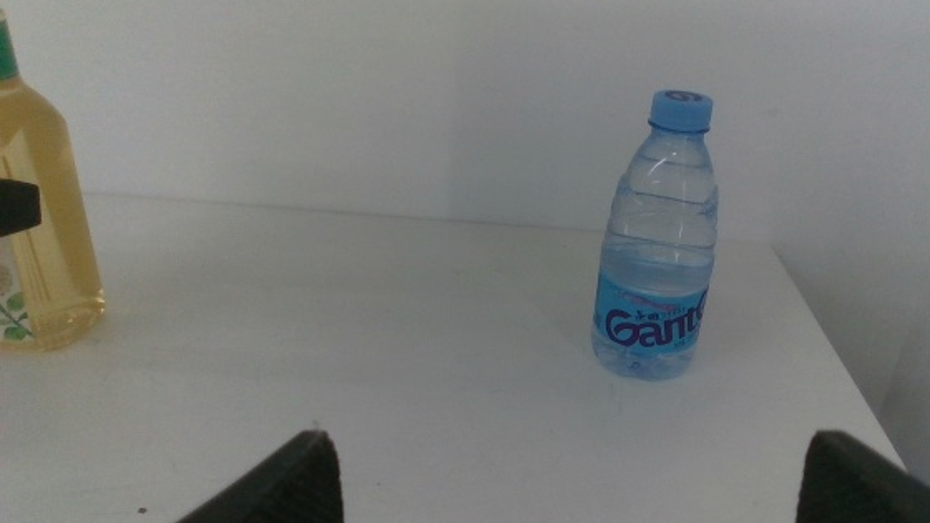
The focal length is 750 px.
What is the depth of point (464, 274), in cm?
55.2
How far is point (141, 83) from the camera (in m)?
0.58
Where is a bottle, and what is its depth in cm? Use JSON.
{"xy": [658, 244], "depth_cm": 40.6}
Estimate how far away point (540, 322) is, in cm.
49.7
